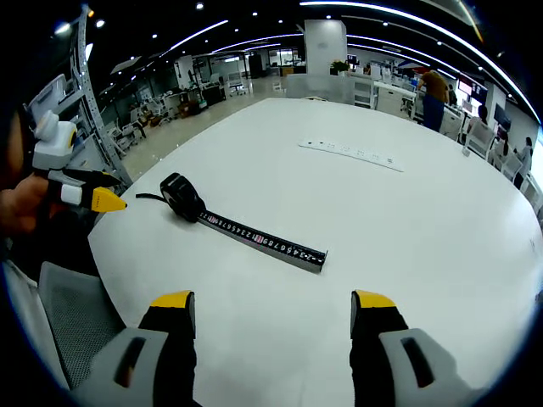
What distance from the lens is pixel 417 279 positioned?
0.643ft

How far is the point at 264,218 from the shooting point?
31.1 centimetres

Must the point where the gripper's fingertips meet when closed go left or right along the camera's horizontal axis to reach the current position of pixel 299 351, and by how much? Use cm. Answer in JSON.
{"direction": "right", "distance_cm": 2.5}

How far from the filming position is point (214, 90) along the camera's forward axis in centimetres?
406.6

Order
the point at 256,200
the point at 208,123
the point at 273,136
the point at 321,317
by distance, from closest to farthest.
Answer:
the point at 321,317 → the point at 256,200 → the point at 273,136 → the point at 208,123

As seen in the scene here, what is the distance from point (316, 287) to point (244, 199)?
21.0cm

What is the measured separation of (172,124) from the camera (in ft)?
11.898

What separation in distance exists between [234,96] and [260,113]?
4992 millimetres

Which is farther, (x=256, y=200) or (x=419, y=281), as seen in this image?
(x=256, y=200)

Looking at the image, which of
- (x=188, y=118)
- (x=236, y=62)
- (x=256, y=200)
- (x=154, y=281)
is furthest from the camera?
(x=236, y=62)

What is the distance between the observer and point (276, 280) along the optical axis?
0.232 metres

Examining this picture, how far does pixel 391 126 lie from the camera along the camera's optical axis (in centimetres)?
59.4

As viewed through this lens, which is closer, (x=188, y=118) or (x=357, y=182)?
(x=357, y=182)

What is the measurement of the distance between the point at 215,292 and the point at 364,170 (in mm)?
397

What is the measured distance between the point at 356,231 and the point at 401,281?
0.113 metres

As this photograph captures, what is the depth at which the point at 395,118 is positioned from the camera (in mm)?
689

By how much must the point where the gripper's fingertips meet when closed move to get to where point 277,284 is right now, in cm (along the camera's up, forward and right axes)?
(-3.9, 10.2, -0.1)

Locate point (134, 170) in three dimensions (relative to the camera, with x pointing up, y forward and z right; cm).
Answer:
(64.3, 227.6, -233.6)

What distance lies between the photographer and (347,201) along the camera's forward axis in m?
0.321

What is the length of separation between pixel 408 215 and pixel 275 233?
260mm

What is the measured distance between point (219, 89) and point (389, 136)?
5.226 meters

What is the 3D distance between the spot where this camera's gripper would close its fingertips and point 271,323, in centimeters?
10.4

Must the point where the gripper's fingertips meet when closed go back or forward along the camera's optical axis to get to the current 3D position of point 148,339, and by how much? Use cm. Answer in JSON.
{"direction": "back", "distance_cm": 7.5}

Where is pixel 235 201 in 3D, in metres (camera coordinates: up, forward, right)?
(0.016, 0.346, -0.077)

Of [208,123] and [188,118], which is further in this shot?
[188,118]

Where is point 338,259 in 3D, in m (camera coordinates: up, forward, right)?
(-0.073, 0.244, 0.092)

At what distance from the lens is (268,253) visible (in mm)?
259
